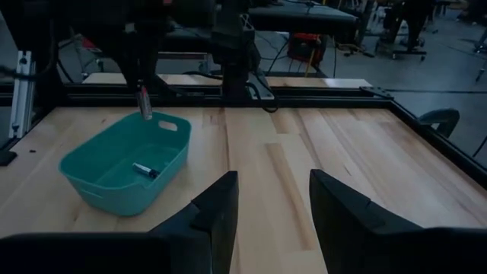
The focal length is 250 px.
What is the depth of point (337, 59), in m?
3.755
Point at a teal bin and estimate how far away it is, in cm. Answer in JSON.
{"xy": [117, 189], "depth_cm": 25.2}
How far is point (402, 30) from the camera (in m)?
4.179
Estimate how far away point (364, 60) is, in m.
3.821
